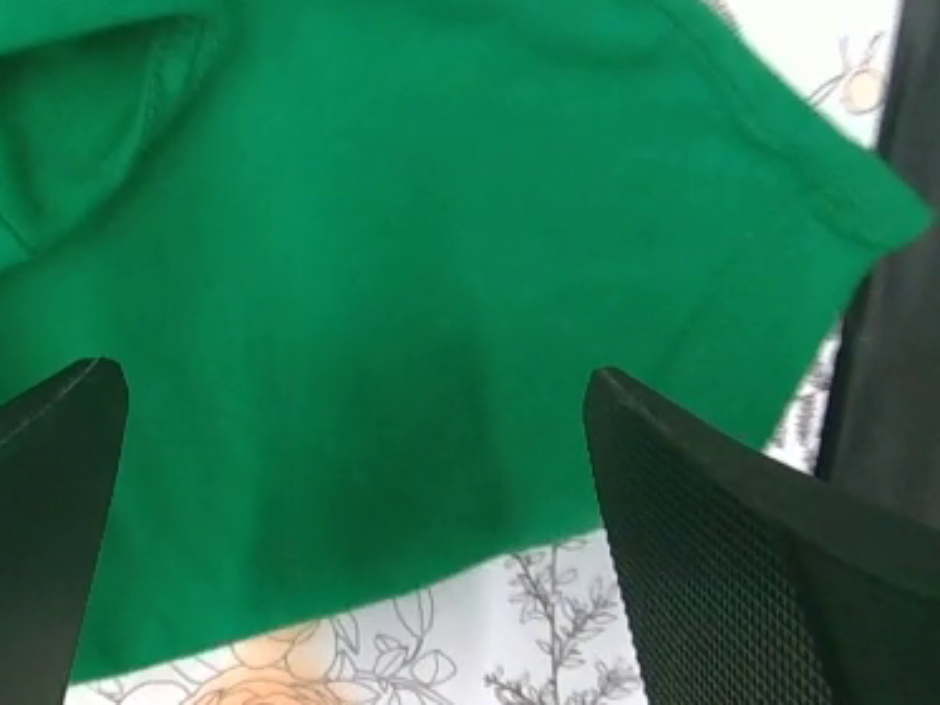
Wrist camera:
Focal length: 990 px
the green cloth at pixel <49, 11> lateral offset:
left: 49 mm
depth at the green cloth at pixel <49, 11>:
162 mm
